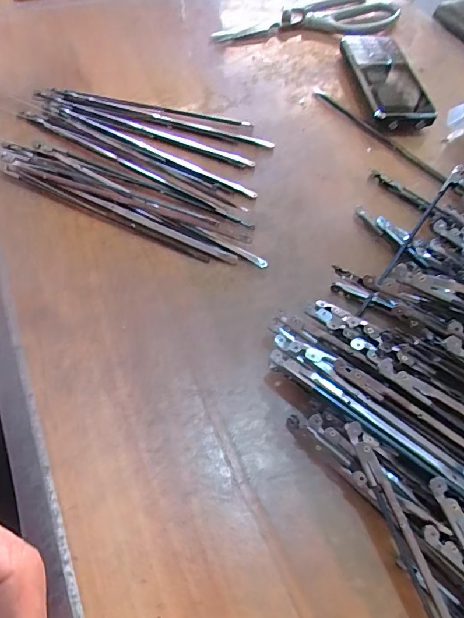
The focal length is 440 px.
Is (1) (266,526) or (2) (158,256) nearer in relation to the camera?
(1) (266,526)

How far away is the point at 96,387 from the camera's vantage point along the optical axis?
0.233 m

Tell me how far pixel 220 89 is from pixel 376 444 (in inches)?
12.34

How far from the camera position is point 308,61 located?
0.419 metres

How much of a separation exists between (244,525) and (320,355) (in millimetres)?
88

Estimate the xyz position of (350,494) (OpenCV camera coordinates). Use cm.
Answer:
(5.7, 9.0, 21.2)

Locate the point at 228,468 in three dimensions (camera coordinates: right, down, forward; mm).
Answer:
(-2, 78, 214)

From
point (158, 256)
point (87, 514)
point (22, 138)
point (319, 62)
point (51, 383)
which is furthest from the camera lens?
point (319, 62)

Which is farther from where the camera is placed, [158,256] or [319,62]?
[319,62]

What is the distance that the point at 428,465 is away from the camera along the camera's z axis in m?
0.203

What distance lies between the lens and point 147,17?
16.67 inches

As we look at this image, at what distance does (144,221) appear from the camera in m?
0.291

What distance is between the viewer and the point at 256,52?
1.372 ft

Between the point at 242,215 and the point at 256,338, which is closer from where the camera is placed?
the point at 256,338

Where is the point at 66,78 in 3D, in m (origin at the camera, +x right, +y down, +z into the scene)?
(-0.152, -0.211, 0.402)

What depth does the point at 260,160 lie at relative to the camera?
13.23 inches

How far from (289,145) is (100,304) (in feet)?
0.642

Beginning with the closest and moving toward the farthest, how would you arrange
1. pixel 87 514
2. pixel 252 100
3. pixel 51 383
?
pixel 87 514
pixel 51 383
pixel 252 100

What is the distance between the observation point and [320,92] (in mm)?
390

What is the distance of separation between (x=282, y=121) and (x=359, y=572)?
31.7cm

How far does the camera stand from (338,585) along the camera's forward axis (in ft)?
0.627

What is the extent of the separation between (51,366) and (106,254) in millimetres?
81

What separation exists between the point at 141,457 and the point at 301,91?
0.330 m
